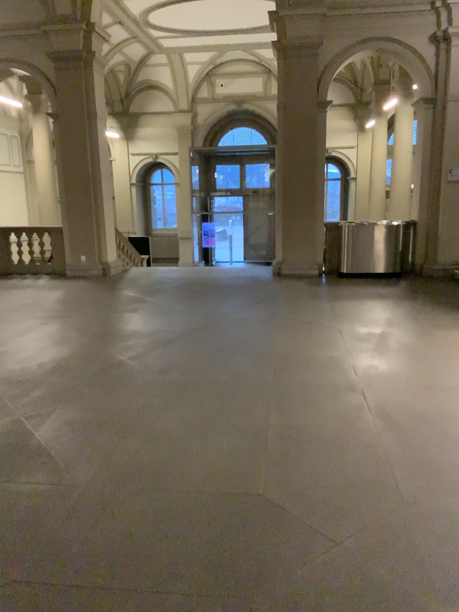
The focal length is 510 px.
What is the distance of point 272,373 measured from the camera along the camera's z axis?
180 inches

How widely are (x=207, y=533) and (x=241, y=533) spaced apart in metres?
0.16

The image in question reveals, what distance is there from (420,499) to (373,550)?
0.51 meters

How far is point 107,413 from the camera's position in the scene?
3.75m

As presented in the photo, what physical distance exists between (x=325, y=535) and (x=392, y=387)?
6.67 feet

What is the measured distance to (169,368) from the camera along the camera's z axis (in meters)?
4.73

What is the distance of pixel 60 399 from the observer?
4.02 meters

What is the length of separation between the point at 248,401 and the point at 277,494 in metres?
1.27

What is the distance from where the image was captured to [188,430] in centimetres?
348

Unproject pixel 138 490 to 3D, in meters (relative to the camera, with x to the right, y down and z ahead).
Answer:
(-0.49, 1.03, 2.77)

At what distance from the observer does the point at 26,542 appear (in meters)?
2.36

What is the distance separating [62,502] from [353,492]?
5.03 ft

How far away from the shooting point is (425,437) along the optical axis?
10.8ft

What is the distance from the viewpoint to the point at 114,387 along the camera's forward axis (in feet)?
14.0

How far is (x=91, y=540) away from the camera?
2371mm

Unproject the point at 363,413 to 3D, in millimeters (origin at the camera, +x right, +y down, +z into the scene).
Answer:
(969, 821, 3668)

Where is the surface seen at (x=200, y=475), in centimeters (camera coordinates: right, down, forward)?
(-16, 100, 290)
